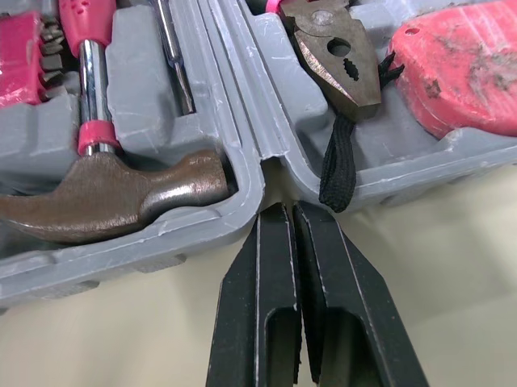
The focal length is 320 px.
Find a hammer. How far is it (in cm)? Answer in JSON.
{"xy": [105, 199], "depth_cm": 8.9}
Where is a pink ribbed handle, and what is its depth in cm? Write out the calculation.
Position in the image: (86, 19)
Edge pixels: (63, 28), (111, 28)
Apparent size = 111 - 63 = 48 px
Real size ~ 1.8 cm
Depth = focal length * real size / apparent size = 320 * 1.8 / 48 = 12.0 cm
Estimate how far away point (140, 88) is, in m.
0.108
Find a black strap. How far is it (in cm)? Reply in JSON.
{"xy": [338, 171], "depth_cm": 8.8}
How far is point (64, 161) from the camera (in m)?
0.099
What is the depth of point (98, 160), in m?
0.094
